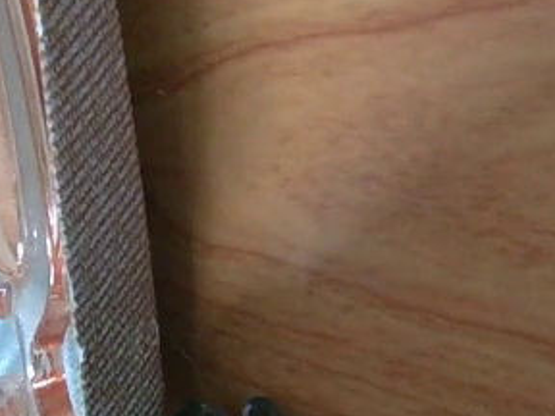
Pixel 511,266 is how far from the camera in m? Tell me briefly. Estimated at 0.072 m.
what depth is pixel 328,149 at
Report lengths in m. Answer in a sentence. I'd say 0.080 m.
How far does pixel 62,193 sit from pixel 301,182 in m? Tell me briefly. Straight line: 0.026 m.
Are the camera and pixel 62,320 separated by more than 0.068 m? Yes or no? Yes
